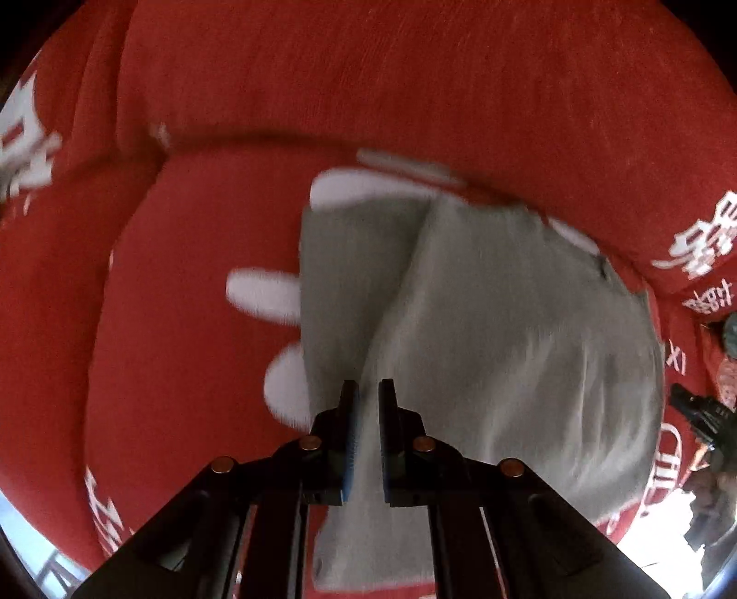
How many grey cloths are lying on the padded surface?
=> There is one grey cloth.
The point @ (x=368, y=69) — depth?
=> 0.127 m
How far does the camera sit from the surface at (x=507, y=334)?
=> 0.163 m
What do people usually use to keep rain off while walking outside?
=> An umbrella or raincoat
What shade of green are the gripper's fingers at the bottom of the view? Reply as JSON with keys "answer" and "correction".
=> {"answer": null, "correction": "The gripper's fingers are black, not green."}
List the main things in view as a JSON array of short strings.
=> ["grey cloth", "red padded surface with white markings", "black gripper fingers"]
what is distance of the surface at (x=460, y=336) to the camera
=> 0.159 m
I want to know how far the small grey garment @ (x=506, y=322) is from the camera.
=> 0.167 m
